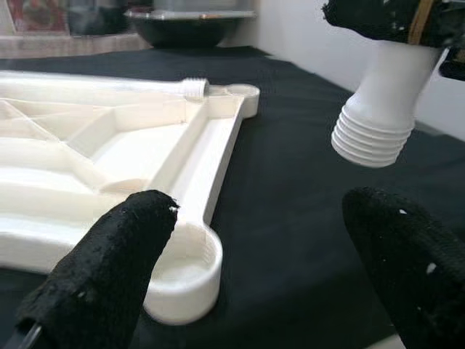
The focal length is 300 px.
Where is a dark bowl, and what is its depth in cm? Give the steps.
Pixel: (168, 33)
Edge pixels: (133, 24), (224, 36)
Size in pixels = √((224 − 133)² + (36 − 24)²) = 92 px
Actual size ≈ 28.9 cm
Distance = focal length × actual size ÷ size in pixels = 300 × 28.9 ÷ 92 = 94.2 cm
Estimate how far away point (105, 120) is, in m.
0.37
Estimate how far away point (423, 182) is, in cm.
33.2
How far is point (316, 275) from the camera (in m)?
0.22
